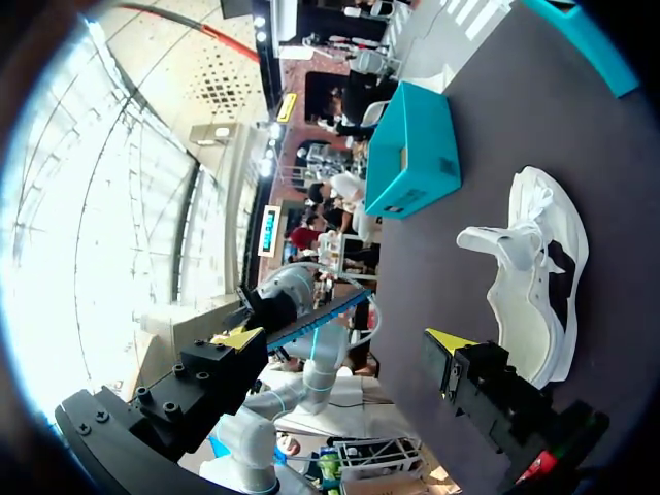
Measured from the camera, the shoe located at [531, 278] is 0.18 metres away.
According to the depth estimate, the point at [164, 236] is 4.16 metres from the camera.
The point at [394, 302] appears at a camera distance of 0.75 metres.
